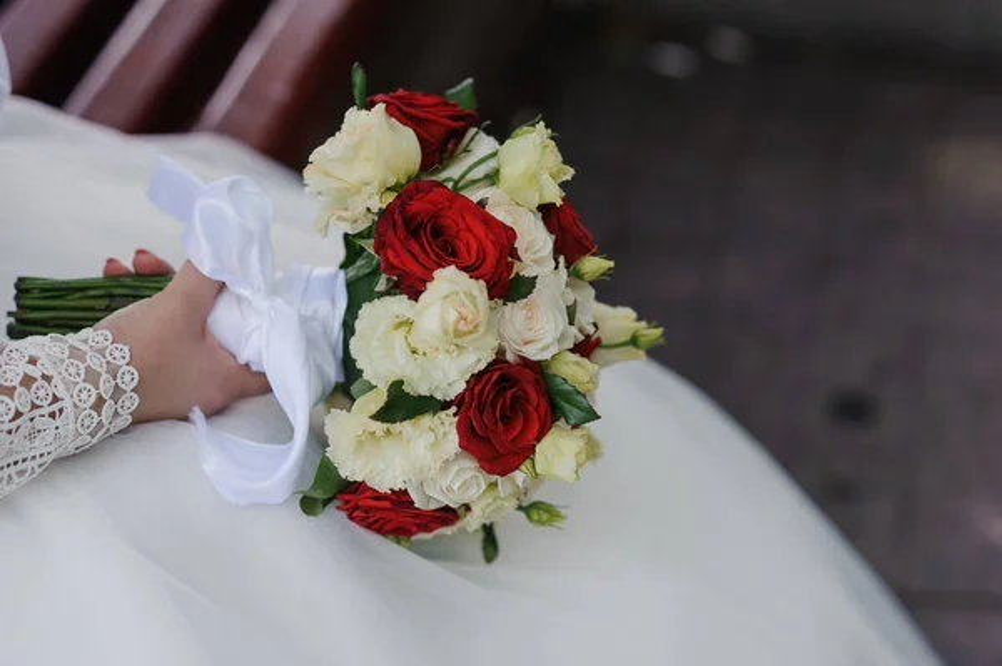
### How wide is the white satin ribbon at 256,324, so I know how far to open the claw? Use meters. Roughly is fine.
0.07 m.

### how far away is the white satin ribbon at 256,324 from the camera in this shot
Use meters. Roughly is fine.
0.90 m.

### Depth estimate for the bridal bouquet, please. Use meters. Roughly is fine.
0.80 m.

